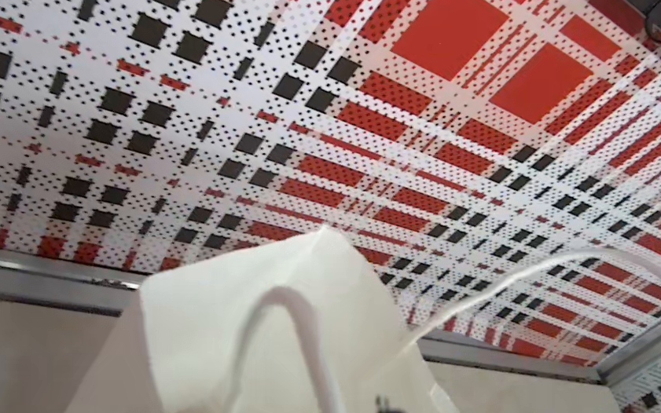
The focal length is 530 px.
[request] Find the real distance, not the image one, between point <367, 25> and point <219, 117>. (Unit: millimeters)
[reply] 140
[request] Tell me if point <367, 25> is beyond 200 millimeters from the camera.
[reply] Yes.
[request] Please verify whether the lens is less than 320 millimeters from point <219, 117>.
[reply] No.
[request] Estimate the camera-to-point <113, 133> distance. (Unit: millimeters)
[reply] 429
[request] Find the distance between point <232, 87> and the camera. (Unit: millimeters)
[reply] 414
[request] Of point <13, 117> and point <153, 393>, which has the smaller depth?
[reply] point <153, 393>
